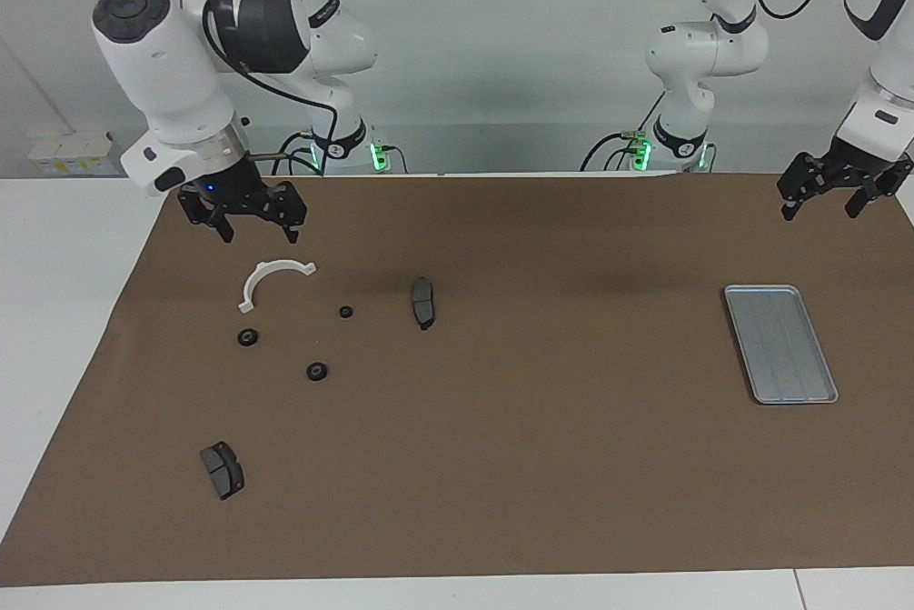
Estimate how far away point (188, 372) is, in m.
0.949
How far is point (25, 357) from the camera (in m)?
0.956
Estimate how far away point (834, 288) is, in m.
1.076
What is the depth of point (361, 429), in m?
0.898
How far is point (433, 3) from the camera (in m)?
1.559
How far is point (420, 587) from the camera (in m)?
0.772
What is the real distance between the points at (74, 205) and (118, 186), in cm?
8.9
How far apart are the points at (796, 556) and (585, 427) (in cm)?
34.5
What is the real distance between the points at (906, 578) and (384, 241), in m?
1.022
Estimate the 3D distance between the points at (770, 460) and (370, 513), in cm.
62.4
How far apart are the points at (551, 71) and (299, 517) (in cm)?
144.5
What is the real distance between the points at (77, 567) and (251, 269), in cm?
52.5
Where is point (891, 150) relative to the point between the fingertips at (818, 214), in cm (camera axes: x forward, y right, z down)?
-19.8, -3.3, -4.0
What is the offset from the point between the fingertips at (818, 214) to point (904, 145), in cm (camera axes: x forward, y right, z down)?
-20.1, -2.3, -4.4
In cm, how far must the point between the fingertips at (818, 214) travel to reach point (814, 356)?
34.1
